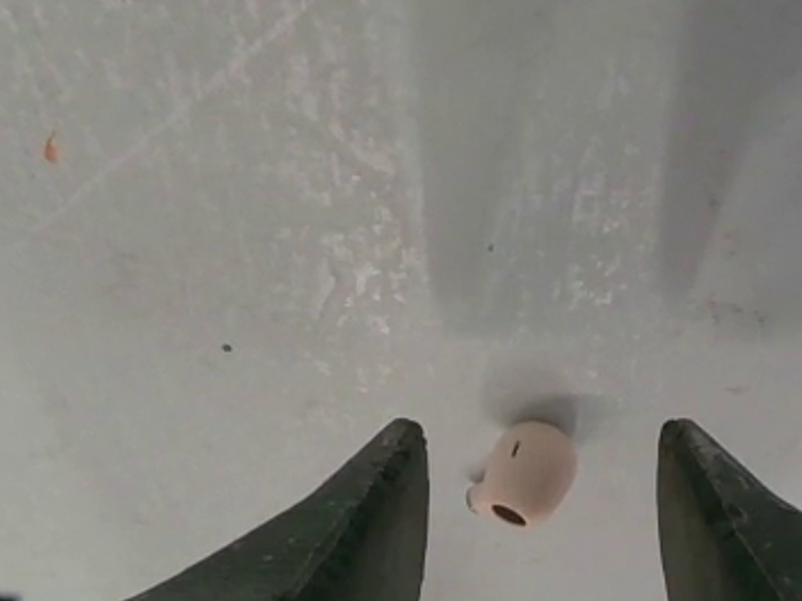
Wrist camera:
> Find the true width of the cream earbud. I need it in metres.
0.014 metres
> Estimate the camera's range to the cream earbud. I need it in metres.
0.168 metres
